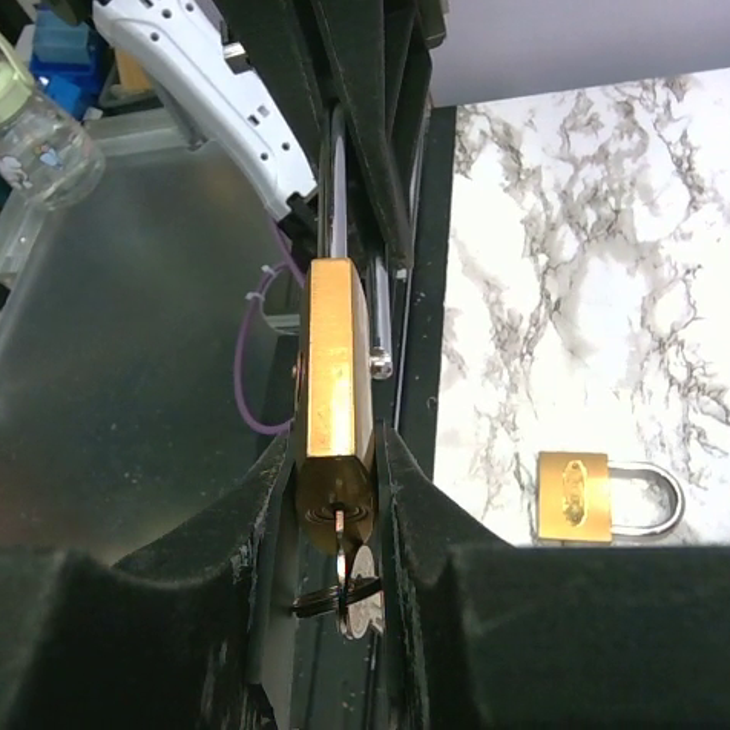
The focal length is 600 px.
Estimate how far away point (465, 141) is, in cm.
66.0
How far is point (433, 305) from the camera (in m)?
0.57
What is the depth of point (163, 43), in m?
0.42
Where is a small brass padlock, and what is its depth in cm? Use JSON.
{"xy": [572, 477], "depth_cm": 44.5}
